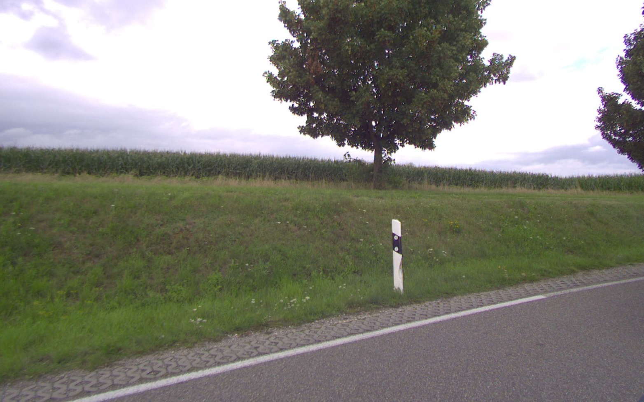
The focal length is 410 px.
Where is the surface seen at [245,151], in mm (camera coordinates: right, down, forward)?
(-5136, -3196, 27354)

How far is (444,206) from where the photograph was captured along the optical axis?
402 inches

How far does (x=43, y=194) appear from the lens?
6.82 metres

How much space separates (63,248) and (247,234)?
2.82m

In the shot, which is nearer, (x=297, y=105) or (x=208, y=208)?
(x=208, y=208)

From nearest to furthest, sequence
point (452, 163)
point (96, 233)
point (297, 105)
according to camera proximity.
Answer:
1. point (96, 233)
2. point (297, 105)
3. point (452, 163)

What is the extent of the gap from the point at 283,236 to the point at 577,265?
5.57 m

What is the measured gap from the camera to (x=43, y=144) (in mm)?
24695

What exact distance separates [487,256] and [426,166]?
2376 cm

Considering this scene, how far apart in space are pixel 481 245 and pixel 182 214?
6249 mm

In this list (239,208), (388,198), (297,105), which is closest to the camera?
(239,208)

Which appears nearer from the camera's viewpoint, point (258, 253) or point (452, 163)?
point (258, 253)

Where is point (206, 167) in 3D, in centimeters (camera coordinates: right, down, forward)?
(-709, -199, 2511)

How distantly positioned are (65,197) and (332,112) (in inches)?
424

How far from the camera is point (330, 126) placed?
17.1 metres

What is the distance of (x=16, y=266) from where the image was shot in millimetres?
5453

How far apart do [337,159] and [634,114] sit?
17.8m

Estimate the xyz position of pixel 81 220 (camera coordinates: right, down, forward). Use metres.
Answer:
(-3.77, 0.29, 6.49)

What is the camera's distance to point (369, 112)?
1530cm

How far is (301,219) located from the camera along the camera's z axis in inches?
329

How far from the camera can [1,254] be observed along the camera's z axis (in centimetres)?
555

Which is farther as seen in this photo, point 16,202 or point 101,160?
point 101,160

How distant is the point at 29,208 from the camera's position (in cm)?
647
